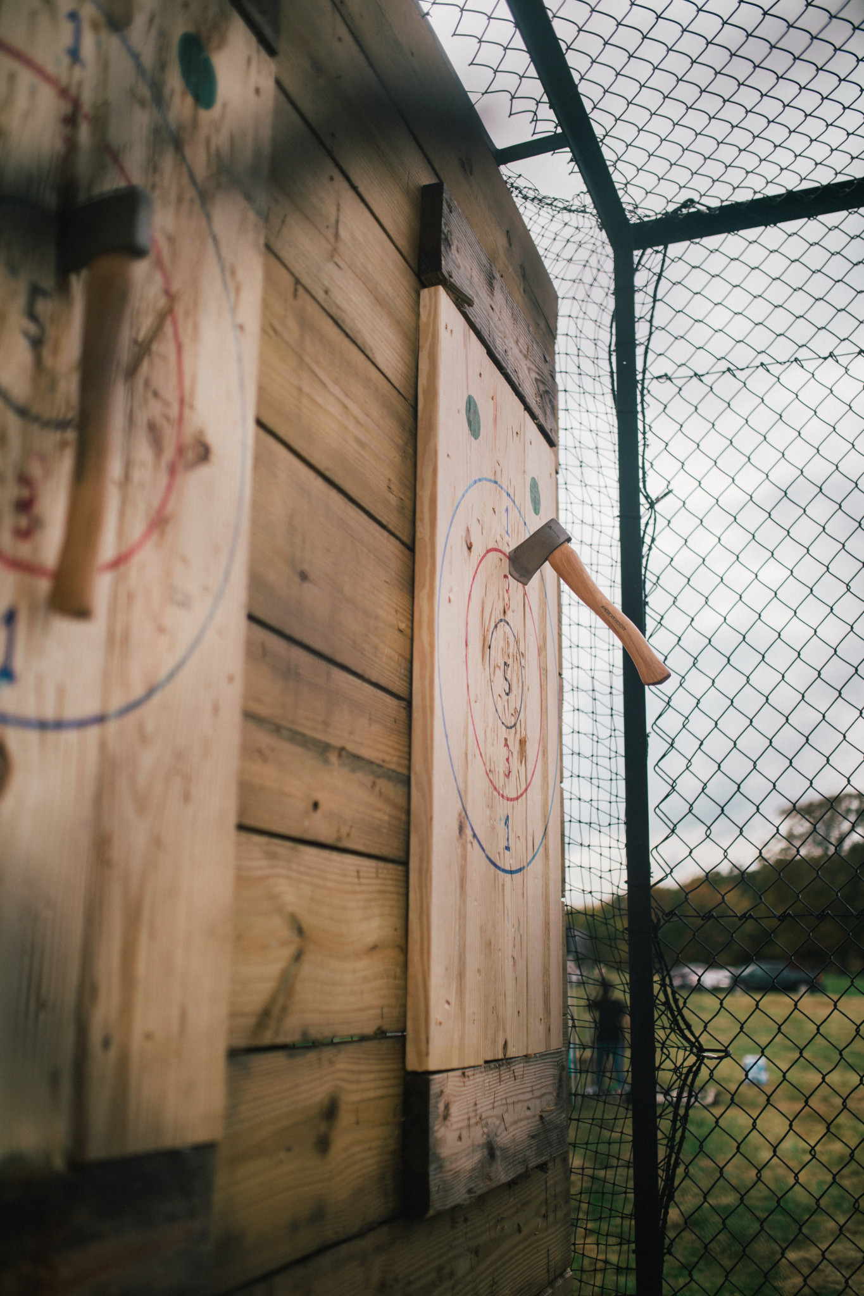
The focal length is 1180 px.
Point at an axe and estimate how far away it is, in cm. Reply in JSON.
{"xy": [101, 372], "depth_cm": 98.1}
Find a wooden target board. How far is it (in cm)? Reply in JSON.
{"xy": [478, 716], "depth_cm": 180.1}
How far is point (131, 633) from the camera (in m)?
1.06
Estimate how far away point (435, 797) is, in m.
1.59
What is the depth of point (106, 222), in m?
0.98
